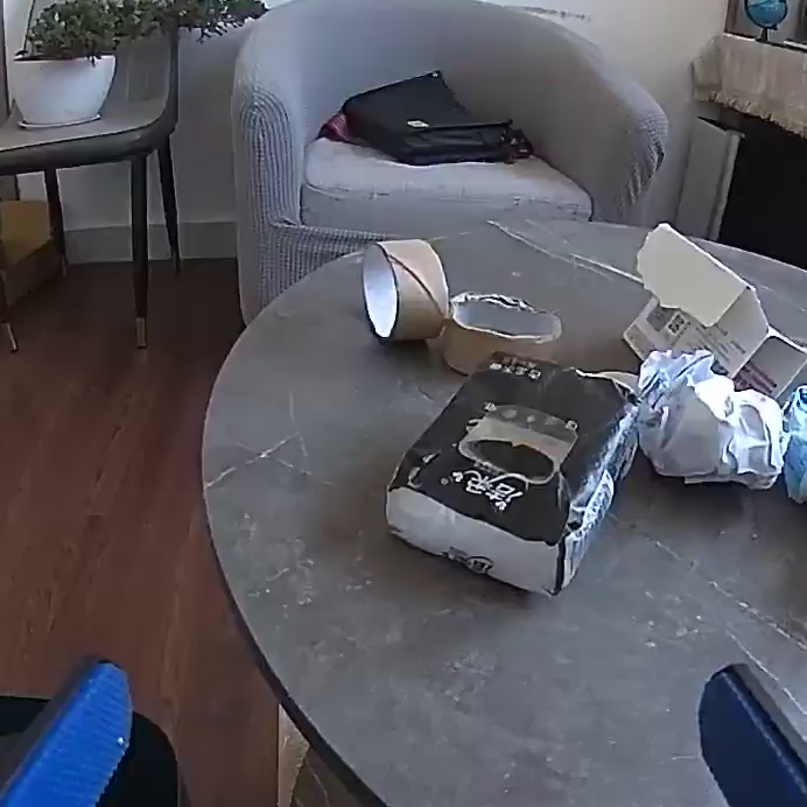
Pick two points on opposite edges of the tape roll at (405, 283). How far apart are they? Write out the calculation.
Real span ≈ 4.1 cm
Edges: (405, 240), (405, 341)
Span in pixels = 341 − 240 = 101 px
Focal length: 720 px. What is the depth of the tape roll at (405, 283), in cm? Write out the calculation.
Distance = focal length × real span / span in pixels = 720 × 4.1 / 101 = 29.2 cm
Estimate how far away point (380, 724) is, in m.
0.158
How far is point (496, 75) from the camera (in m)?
1.322
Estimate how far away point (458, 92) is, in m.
1.370
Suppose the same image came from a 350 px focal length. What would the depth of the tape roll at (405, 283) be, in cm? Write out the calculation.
Distance = focal length × real span / span in pixels = 350 × 4.1 / 101 = 14.2 cm
